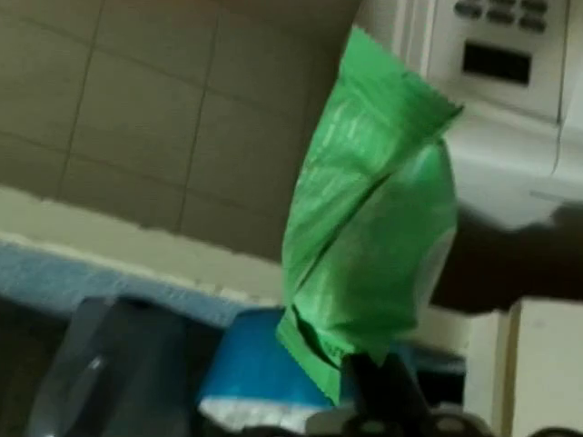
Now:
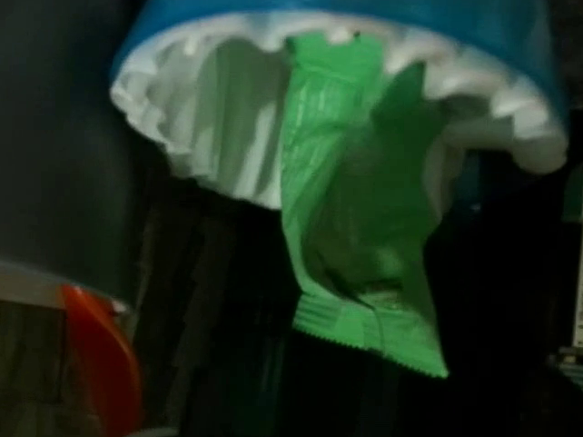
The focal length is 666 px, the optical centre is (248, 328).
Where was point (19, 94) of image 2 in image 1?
[137, 409]
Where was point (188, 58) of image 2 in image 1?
[222, 406]
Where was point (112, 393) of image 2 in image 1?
out of view
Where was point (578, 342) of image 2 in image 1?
out of view
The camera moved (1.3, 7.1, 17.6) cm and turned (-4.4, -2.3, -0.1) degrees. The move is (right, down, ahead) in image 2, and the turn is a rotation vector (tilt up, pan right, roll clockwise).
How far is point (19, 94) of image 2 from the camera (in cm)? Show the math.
In image 1: (137, 409)
Lens distortion: small
With the camera's turn undone = (137, 409) rotated by (4.4, 2.3, 0.1) degrees = (165, 357)
Disparity in y = 357 − 94 = 263 px
Pixels from centre = 357 − 328 = 29 px
Depth = (focal length × move down − pixels from centre × move ahead) / disparity = (666 × 7.1 − 29 × 17.6) / 263 = (4728.6 − 510.4) / 263 = 4218.2 / 263 = 16.0 cm
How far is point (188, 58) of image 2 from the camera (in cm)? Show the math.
In image 1: (222, 406)
Lens distortion: small
With the camera's turn undone = (222, 406) rotated by (4.4, 2.3, 0.1) degrees = (249, 354)
Disparity in y = 354 − 58 = 296 px
Pixels from centre = 354 − 328 = 26 px
Depth = (focal length × move down − pixels from centre × move ahead) / disparity = (666 × 7.1 − 26 × 17.6) / 296 = (4728.6 − 457.6) / 296 = 4271 / 296 = 14.4 cm
